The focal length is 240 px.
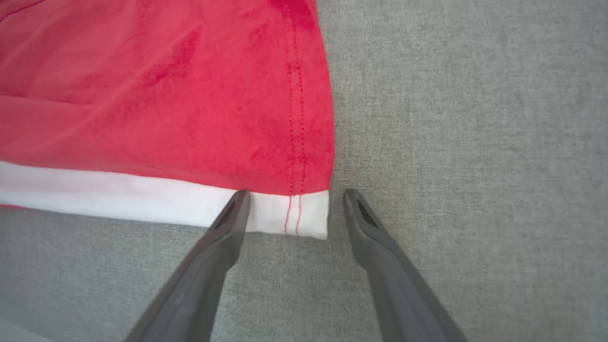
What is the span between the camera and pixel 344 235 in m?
0.09

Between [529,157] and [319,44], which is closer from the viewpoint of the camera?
[529,157]

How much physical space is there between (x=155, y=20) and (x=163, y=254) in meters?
0.13

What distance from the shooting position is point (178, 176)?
0.359 feet

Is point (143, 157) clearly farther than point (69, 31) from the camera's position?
No

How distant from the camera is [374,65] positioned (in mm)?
101

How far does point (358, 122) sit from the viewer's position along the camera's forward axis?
3.84 inches

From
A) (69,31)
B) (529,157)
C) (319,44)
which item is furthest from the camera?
(69,31)

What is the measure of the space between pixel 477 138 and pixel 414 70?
3.6 centimetres

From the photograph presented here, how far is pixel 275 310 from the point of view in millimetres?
91

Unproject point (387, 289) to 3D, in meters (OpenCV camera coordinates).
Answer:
(0.023, 0.033, 0.065)

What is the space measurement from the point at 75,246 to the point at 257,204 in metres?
0.10

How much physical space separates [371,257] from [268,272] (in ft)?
0.14

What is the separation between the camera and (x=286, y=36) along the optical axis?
0.355 feet

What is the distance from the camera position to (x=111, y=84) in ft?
0.41

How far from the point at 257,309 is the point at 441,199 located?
8.2cm

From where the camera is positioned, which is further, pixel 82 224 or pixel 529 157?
pixel 82 224

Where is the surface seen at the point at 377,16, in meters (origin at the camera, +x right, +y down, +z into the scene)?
(0.033, -0.071, 0.106)

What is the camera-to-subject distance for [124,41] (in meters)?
0.13

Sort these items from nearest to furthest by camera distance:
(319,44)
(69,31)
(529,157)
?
(529,157)
(319,44)
(69,31)

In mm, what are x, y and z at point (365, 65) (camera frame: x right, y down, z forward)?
(27, -45, 102)

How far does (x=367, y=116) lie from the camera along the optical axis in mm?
97

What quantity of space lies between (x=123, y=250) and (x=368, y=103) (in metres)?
0.13
